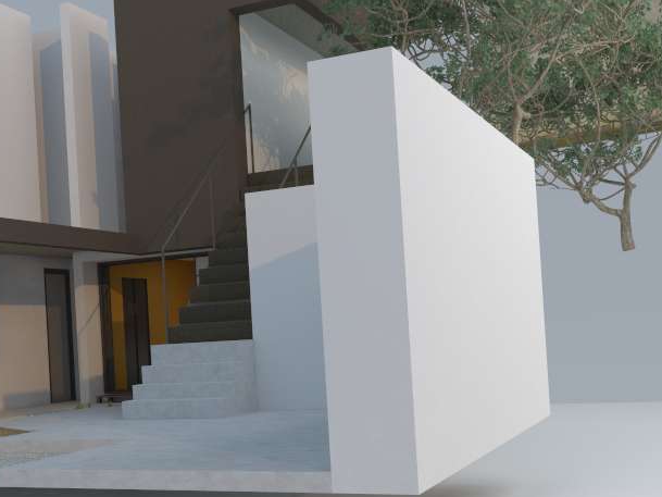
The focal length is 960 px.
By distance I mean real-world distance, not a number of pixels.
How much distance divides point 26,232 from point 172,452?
5.26 meters

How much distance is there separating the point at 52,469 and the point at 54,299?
29.0ft

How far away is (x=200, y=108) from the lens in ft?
41.6

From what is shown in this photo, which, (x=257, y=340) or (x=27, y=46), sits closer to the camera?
(x=257, y=340)

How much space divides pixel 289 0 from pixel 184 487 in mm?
8349

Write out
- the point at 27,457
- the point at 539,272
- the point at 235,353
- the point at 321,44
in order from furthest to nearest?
the point at 321,44 > the point at 235,353 > the point at 539,272 > the point at 27,457

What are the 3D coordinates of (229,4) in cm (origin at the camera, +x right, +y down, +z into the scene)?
(-131, -314, 1260)

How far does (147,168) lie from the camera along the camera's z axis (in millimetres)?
12931

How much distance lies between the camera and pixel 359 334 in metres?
5.15

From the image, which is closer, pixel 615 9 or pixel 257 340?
pixel 257 340

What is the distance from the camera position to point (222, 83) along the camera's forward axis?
12569 mm

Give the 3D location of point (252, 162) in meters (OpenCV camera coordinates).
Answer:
(-1.04, -1.14, 12.84)

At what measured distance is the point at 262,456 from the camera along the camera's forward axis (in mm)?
5988

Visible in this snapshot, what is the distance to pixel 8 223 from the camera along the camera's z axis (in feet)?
34.6

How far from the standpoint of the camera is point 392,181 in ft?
16.8

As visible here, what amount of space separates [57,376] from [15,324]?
1.23m

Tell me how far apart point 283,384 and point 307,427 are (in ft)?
6.69

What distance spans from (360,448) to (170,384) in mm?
4784

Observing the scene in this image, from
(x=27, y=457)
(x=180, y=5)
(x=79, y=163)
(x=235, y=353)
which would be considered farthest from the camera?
(x=79, y=163)

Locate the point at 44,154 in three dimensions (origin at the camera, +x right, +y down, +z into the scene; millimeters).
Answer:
(-4512, -1473, 14977)

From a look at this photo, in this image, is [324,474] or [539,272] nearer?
[324,474]

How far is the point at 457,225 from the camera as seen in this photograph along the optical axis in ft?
20.3

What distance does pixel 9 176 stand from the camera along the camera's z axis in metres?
13.6
